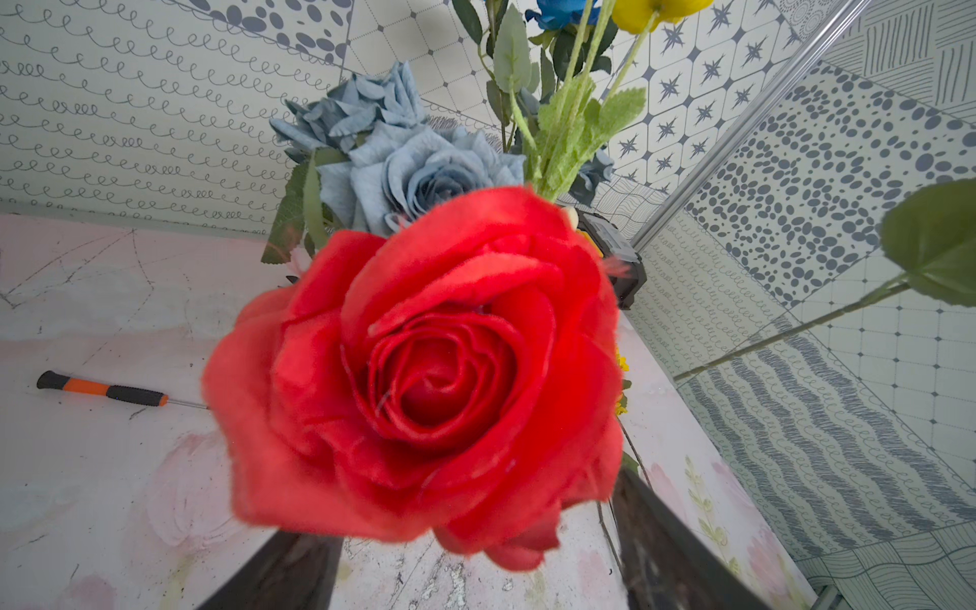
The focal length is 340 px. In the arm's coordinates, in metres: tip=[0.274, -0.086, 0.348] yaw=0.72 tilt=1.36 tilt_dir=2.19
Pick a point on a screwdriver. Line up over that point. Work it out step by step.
Screwdriver: pixel (102, 390)
Where the gripper would land: (481, 490)
Offset right in the picture ≈ -0.260 m
Offset up in the picture ≈ 0.157 m
Picture right, in the arm's axes = (cos(yaw), sin(yaw)) = (cos(0.72), sin(0.72)) = (0.752, 0.659)
Picture up, in the arm's axes = (-sin(yaw), cos(yaw)) = (-0.659, 0.752)
Move = offset right × picture right + offset up × picture up = -0.260 × (0.752, 0.659) + 0.157 × (-0.659, 0.752) = (-0.299, -0.053) m
New position = tip + move = (0.274, -0.086) + (-0.299, -0.053) = (-0.025, -0.139) m
Length of the move = √((-0.299)² + (-0.053)²) = 0.304 m
Lined up to begin with (within 0.02 m)? 0.304 ≥ 0.02, so no
